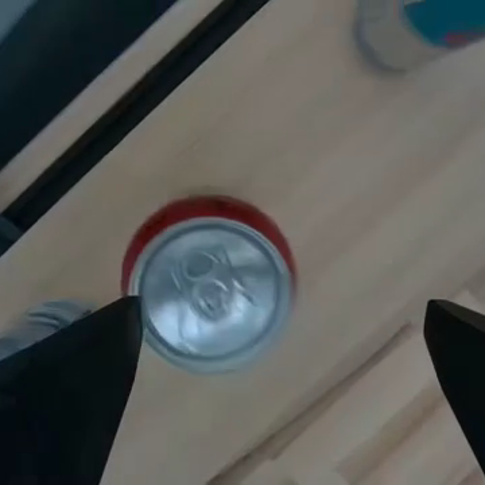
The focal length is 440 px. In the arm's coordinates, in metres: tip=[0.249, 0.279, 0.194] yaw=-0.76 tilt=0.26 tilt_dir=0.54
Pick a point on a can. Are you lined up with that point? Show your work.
Can: pixel (206, 264)
Going straight down, the gripper lands at: (278, 292)
Gap right in the image ≈ -0.024 m
Gap up in the image ≈ 0.011 m
Image right, in the arm's axes = (cos(yaw), sin(yaw)) = (cos(-0.76), sin(-0.76)) = (0.725, -0.689)
Image up, in the arm's axes = (-sin(yaw), cos(yaw)) = (0.689, 0.725)
Move = gap right * image right + gap up * image up = -0.024 * (0.725, -0.689) + 0.011 * (0.689, 0.725) = (-0.010, 0.025) m
Target = tip + move = (0.249, 0.279) + (-0.010, 0.025) = (0.239, 0.304) m
Length of the move = sqrt((-0.010)^2 + 0.025^2) = 0.027 m
Lined up (within 0.02 m)? 0.027 >= 0.02, so no
